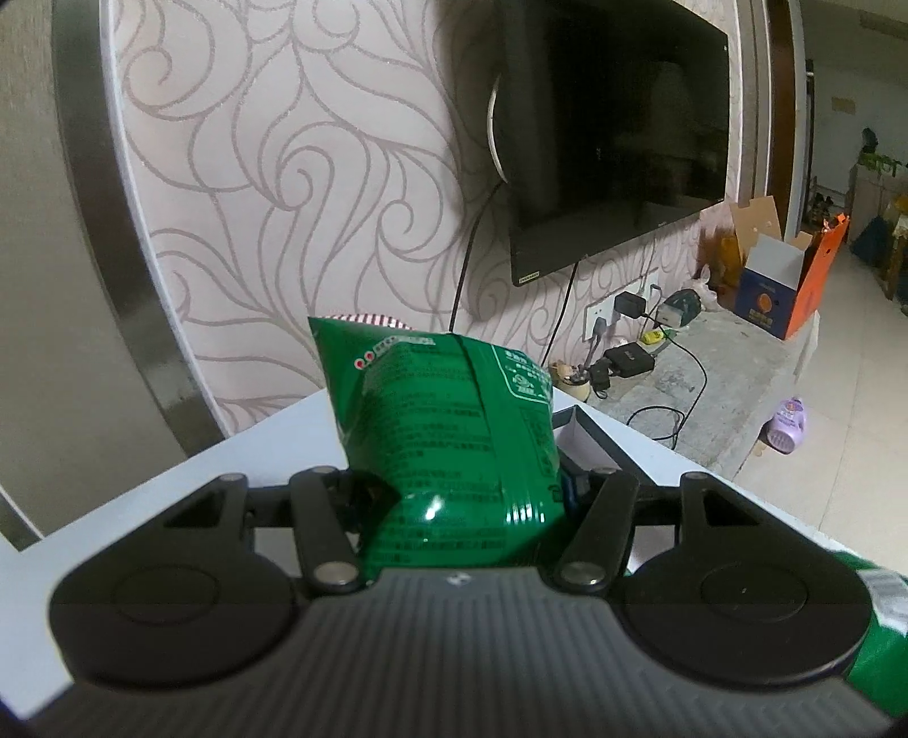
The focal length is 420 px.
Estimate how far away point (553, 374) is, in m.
0.885
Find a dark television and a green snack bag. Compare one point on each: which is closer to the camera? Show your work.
Dark television: pixel (610, 111), depth: about 58.6 cm
Green snack bag: pixel (449, 416), depth: about 9.5 cm
Depths: 9.5 < 58.6
Answer: green snack bag
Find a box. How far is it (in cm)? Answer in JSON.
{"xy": [783, 277], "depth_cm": 95.5}
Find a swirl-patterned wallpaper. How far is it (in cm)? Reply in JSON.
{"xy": [310, 162], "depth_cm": 43.7}
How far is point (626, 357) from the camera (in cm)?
99.2
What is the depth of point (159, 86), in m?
0.286
